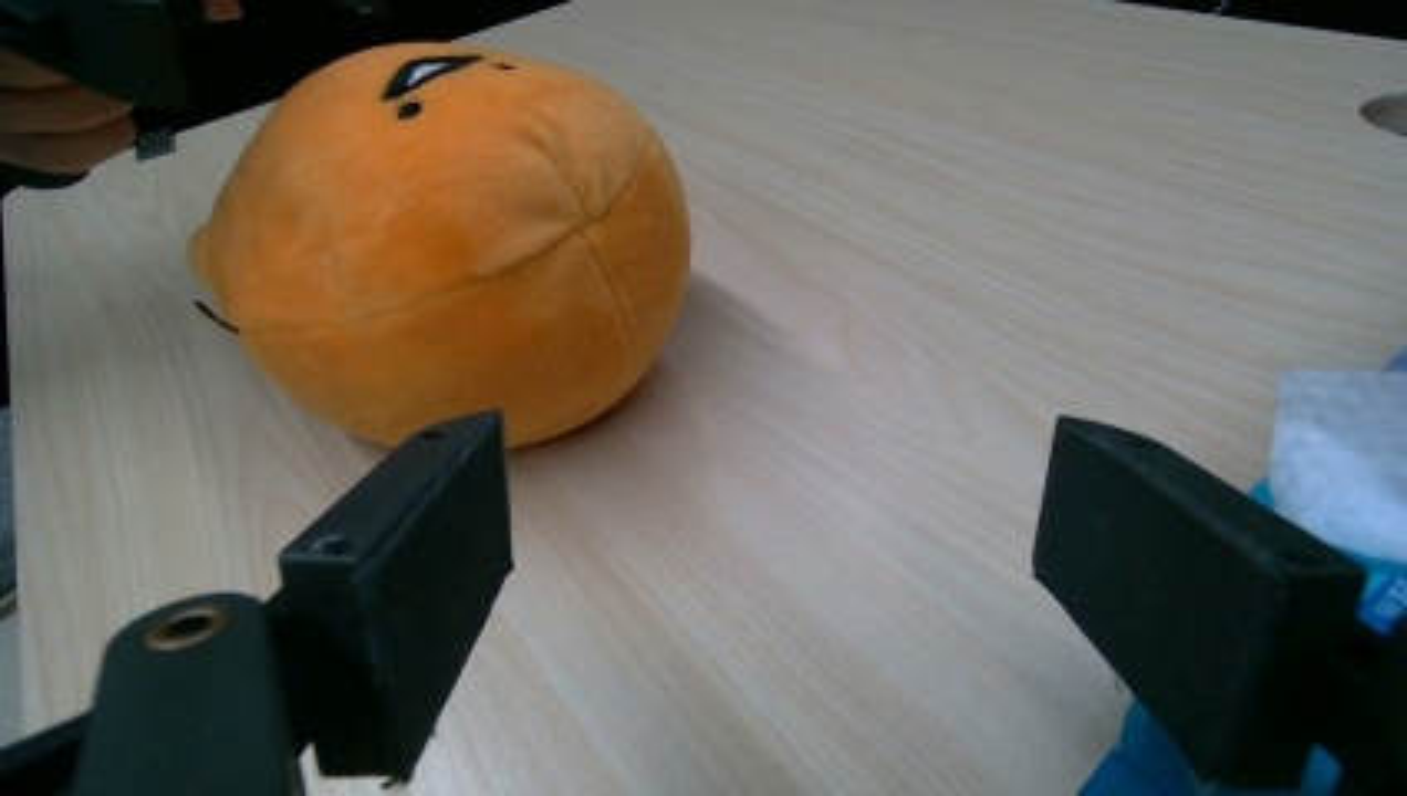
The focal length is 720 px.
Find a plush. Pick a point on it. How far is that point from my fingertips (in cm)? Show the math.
Where the fingertips would meet: pixel (759, 439), depth ~ 11.2 cm
Plush: pixel (446, 240), depth ~ 15.9 cm
Ahead = object depth - fingertip depth = 15.9 - 11.2 = 4.7 cm
Right of the fingertips ~ -6.5 cm
Down from the fingertips ~ -4.1 cm
Total distance = sqrt(ahead**2 + right**2 + down**2) = sqrt(4.7**2 + (-6.5)**2 + (-4.1)**2) = 9.0 cm
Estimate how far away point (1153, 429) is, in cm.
19.9
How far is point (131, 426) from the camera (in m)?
0.256
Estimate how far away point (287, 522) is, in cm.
21.3
